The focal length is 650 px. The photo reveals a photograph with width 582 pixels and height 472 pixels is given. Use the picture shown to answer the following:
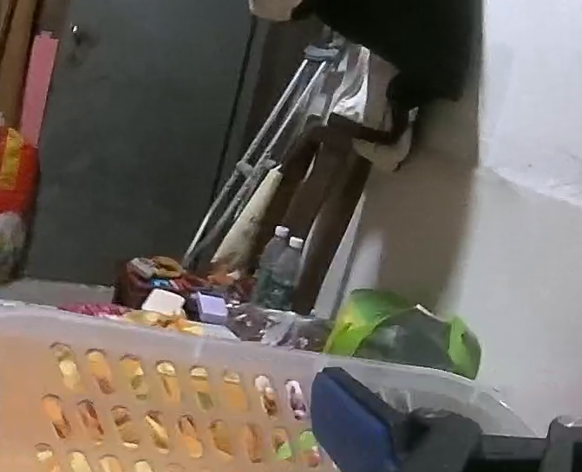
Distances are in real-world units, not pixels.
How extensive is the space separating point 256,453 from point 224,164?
7.915 feet

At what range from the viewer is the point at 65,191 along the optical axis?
7.982ft

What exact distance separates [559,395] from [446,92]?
2.053 ft

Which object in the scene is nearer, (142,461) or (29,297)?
(142,461)

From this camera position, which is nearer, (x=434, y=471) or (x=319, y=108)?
(x=434, y=471)

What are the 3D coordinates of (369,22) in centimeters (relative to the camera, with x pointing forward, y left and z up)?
(114.2, -15.6, 38.8)

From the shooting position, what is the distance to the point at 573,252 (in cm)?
95.2

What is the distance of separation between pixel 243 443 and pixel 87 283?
2370 millimetres

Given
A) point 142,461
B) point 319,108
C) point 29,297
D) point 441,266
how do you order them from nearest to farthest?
point 142,461 → point 441,266 → point 319,108 → point 29,297

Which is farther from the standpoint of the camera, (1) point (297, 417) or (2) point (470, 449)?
(1) point (297, 417)

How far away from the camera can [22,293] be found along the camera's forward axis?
90.13 inches

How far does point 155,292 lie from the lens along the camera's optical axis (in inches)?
58.85

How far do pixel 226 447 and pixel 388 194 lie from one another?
1214 millimetres

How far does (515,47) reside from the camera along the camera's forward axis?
113.2 centimetres

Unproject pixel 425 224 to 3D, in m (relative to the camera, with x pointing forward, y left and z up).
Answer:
(1.329, -0.282, 0.023)

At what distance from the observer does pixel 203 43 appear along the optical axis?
249.2cm

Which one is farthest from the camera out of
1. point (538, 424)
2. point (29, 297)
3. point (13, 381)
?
point (29, 297)

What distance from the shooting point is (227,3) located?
2.484 m

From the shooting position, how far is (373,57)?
1.264m

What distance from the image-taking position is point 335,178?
1606mm

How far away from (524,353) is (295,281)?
2.201 feet

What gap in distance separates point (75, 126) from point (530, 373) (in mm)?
1969

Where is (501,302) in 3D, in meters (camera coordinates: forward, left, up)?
(1.090, -0.373, -0.114)
